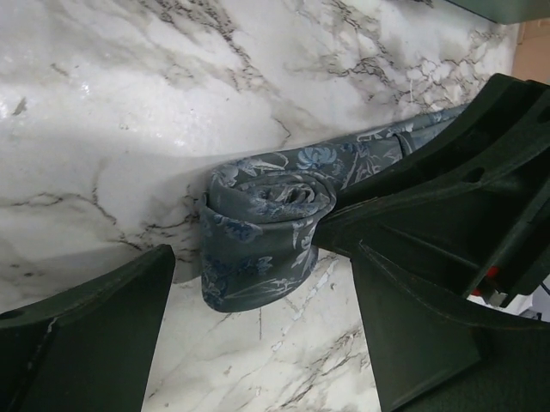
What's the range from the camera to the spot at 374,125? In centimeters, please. 25.2
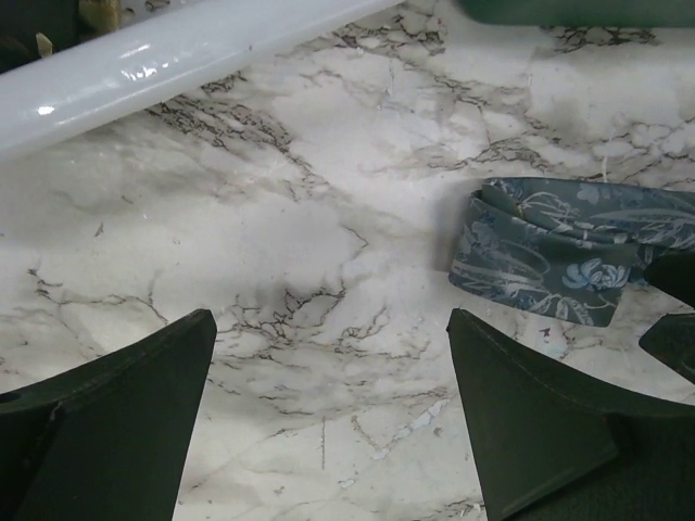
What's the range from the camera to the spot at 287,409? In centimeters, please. 22.6
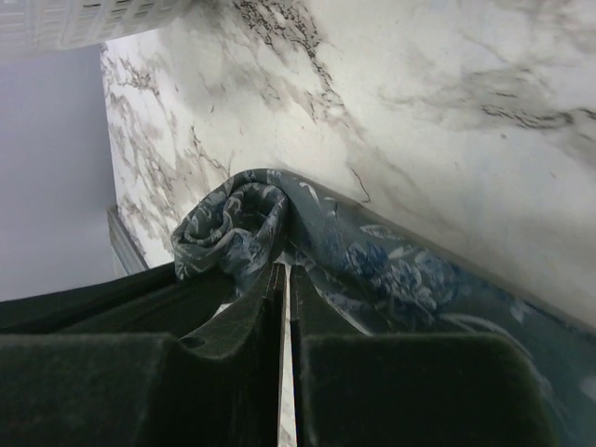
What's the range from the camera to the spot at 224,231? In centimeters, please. 15.0
